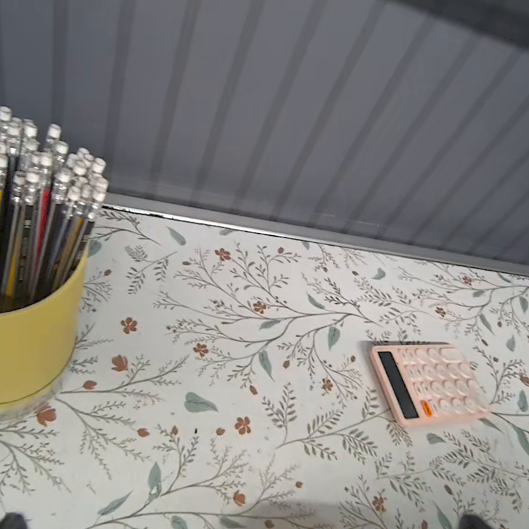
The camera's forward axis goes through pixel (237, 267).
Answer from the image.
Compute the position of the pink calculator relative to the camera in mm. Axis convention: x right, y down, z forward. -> 209, 110, 517
